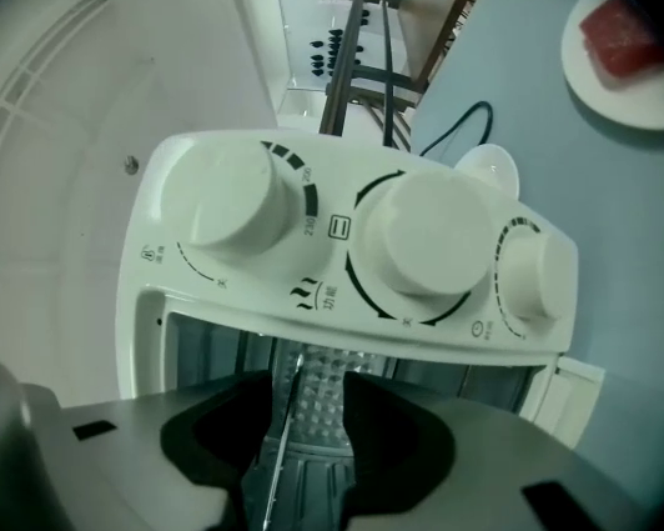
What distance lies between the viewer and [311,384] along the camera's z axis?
0.288 m

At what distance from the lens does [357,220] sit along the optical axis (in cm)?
6.4

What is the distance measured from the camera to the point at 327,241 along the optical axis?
63 mm

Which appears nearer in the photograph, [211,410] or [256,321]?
[211,410]

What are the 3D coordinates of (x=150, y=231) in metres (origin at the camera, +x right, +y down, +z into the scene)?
(-0.073, -0.016, 0.056)

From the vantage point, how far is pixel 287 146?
0.064 meters

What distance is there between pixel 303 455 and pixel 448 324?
0.387 m

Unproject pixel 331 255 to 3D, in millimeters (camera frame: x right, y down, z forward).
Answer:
(0, -3, 63)

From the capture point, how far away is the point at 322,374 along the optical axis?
29.2 centimetres

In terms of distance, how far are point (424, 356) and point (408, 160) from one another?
0.251ft

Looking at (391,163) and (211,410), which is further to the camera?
(391,163)

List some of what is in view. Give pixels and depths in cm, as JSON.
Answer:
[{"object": "knobs", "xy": [429, 235], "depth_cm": 6.1}]

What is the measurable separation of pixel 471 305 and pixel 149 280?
0.474ft

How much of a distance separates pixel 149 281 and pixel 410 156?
0.424 ft

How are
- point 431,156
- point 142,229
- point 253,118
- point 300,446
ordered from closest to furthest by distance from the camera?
1. point 142,229
2. point 300,446
3. point 431,156
4. point 253,118

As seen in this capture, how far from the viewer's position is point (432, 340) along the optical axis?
0.064m

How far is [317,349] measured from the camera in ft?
0.972

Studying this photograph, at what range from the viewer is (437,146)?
328 millimetres
